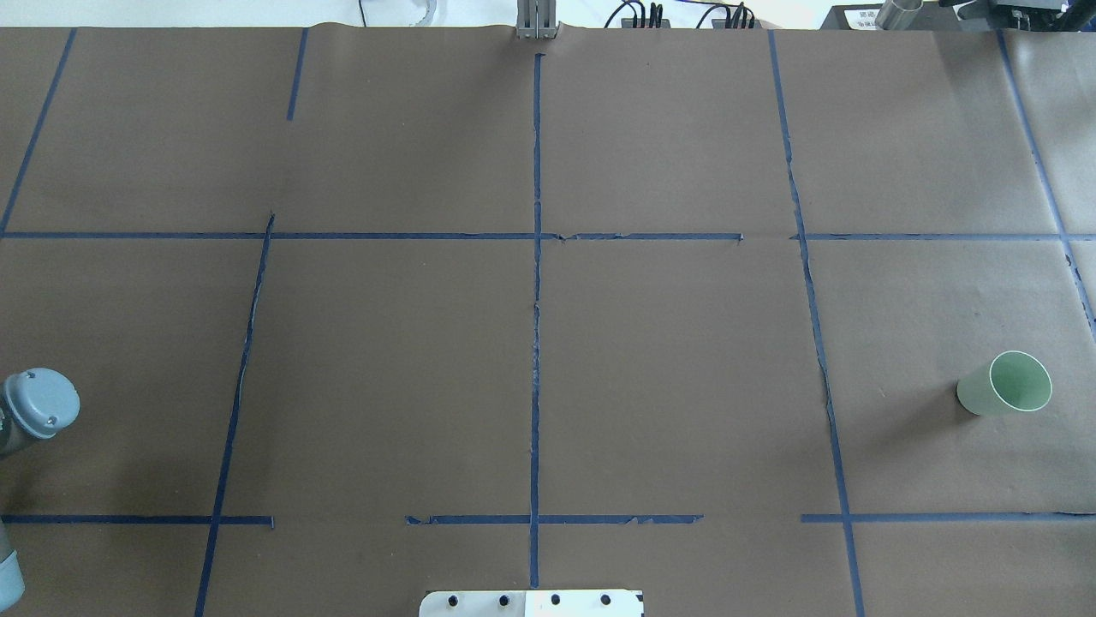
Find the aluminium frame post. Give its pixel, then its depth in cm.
(535, 19), 99.2 cm
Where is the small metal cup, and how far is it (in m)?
(894, 15), 1.077 m
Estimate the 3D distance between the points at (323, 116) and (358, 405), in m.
0.49
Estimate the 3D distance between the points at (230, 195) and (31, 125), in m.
0.36
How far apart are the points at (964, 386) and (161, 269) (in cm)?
114.1
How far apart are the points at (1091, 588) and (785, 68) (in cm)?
84.9
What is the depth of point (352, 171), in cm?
93.4
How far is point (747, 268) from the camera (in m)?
0.88
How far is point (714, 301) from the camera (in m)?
0.86
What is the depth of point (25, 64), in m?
1.00
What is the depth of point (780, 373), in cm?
82.5
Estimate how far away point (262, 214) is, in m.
0.90
